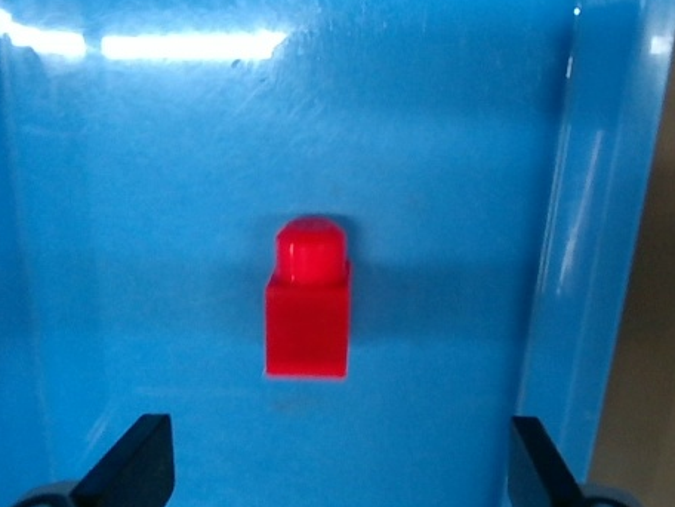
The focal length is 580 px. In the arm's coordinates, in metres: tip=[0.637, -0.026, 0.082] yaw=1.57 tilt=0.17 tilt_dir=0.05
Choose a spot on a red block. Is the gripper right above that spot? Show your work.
Red block: at (308, 301)
Spot straight below the gripper: (347, 359)
Error right in the image ≈ -0.013 m
Error up in the image ≈ 0.024 m
Image right, in the arm's axes = (cos(yaw), sin(yaw)) = (cos(1.57), sin(1.57)) = (0.001, 1.000)
Image up, in the arm's axes = (-sin(yaw), cos(yaw)) = (-1.000, 0.001)
Move = error right * image right + error up * image up = -0.013 * (0.001, 1.000) + 0.024 * (-1.000, 0.001) = (-0.024, -0.013) m
Goal = tip + move = (0.637, -0.026) + (-0.024, -0.013) = (0.613, -0.039) m
Distance to move = sqrt((-0.024)^2 + (-0.013)^2) = 0.027 m
Lined up (within 0.02 m)? 0.027 >= 0.02, so no
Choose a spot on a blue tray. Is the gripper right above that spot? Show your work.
Blue tray: at (609, 168)
Spot straight below the gripper: (347, 359)
Error right in the image ≈ 0.096 m
Error up in the image ≈ 0.071 m
Image right, in the arm's axes = (cos(yaw), sin(yaw)) = (cos(1.57), sin(1.57)) = (0.001, 1.000)
Image up, in the arm's axes = (-sin(yaw), cos(yaw)) = (-1.000, 0.001)
Move = error right * image right + error up * image up = 0.096 * (0.001, 1.000) + 0.071 * (-1.000, 0.001) = (-0.071, 0.096) m
Goal = tip + move = (0.637, -0.026) + (-0.071, 0.096) = (0.566, 0.070) m
Distance to move = sqrt((-0.071)^2 + 0.096^2) = 0.119 m
Lined up (within 0.02 m)? 0.119 >= 0.02, so no
